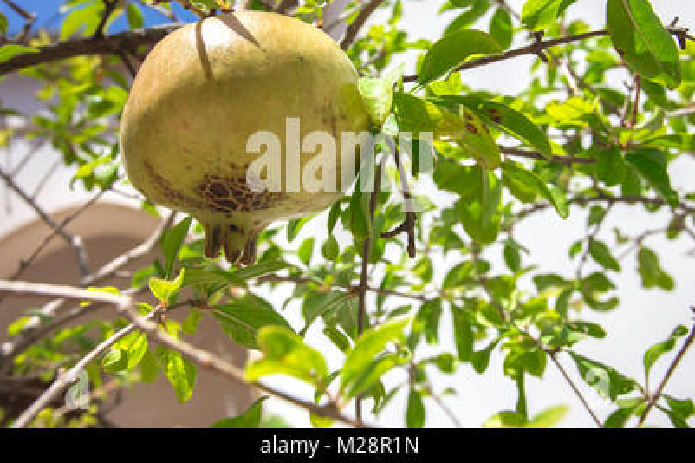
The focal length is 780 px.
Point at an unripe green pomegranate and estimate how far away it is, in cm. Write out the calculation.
Position in the image: (224, 118)
Edge pixels: (156, 202), (324, 33)
Span in the image = sqrt((324 - 156)**2 + (202 - 33)**2) = 238 px
Physical span ~ 7.8 cm
Distance from the camera = focal length * physical span / span in the image = 780 * 7.8 / 238 = 25.6 cm
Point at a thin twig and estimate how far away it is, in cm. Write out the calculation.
Position in the image: (366, 266)
Edge pixels: (356, 418), (380, 162)
Span in the image = sqrt((380 - 356)**2 + (418 - 162)**2) = 257 px
Physical span ~ 9.7 cm
Distance from the camera = focal length * physical span / span in the image = 780 * 9.7 / 257 = 29.4 cm
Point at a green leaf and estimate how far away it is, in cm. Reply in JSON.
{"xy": [642, 35], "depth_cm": 30.7}
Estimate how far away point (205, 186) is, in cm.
26.2
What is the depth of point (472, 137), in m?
0.276
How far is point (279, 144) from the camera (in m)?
0.249
